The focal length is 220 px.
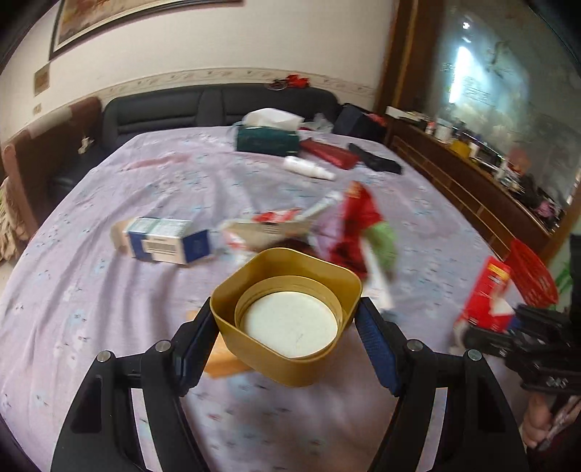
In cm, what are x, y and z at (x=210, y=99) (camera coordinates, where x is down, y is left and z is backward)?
(-95.2, 52.6, -120.5)

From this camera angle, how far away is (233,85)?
4.109 feet

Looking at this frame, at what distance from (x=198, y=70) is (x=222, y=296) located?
5.990 feet

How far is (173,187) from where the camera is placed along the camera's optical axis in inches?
13.25

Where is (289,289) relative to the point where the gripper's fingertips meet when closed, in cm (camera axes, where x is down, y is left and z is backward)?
(-0.6, 0.0, 0.0)

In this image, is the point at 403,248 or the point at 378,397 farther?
the point at 403,248

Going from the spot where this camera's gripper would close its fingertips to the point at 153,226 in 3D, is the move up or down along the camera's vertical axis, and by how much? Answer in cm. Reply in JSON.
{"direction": "up", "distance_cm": 5.2}

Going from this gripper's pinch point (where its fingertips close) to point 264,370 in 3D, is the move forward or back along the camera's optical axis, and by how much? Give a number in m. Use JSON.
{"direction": "back", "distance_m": 0.041}

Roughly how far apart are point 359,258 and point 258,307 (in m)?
0.10

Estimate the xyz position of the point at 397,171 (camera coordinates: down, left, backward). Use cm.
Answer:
(-18.8, -28.8, -52.8)

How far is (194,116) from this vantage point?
4.028 feet

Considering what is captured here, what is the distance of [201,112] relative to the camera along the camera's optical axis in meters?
1.22

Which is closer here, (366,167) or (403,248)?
(403,248)

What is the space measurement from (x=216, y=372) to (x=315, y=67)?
1.90m

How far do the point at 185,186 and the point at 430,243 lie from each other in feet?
1.40

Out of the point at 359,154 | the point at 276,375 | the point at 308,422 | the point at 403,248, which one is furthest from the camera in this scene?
the point at 359,154

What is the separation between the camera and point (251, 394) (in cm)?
14.1

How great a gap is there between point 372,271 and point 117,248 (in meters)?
0.29

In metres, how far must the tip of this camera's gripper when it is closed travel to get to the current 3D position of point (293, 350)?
0.04

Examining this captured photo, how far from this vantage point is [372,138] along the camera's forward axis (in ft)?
4.26

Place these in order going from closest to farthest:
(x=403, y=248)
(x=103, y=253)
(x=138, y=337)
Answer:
(x=138, y=337)
(x=103, y=253)
(x=403, y=248)

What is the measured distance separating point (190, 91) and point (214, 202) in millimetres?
1421

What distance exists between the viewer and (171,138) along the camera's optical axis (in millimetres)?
521

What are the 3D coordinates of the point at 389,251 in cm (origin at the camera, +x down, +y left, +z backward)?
(1.0, -10.5, -22.0)

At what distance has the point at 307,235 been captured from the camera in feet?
0.62

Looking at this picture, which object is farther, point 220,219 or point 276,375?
point 220,219

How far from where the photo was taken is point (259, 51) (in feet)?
3.93
